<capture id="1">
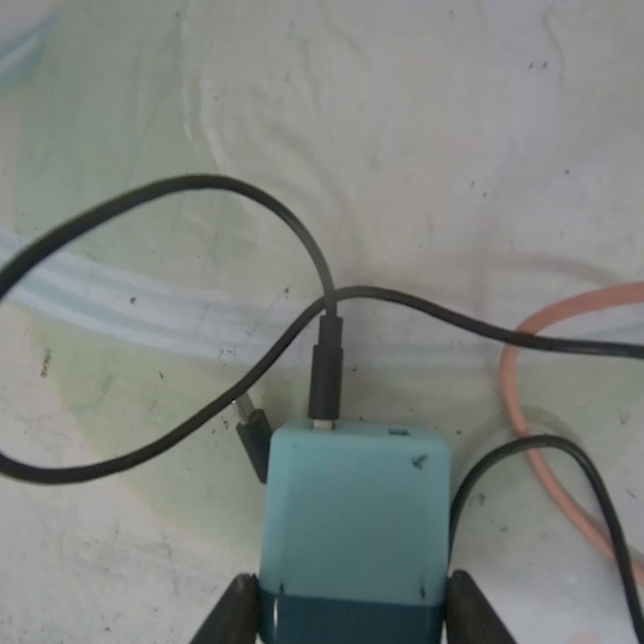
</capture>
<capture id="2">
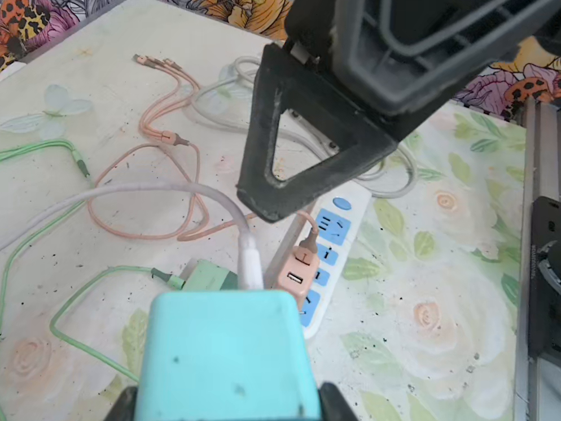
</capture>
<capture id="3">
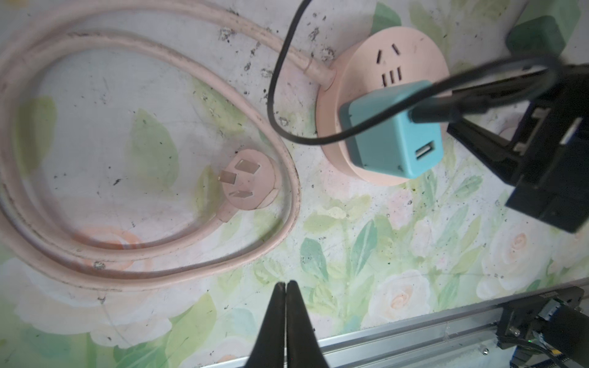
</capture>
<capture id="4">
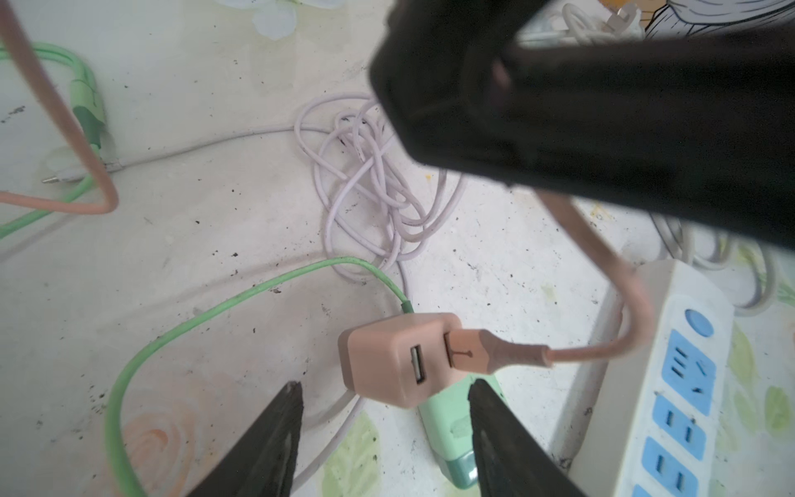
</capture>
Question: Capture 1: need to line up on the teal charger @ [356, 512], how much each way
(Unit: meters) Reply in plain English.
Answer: 0.001 m right and 0.022 m up in the gripper's own frame.

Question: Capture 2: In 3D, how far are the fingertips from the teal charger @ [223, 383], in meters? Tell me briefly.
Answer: 0.016 m, roughly.

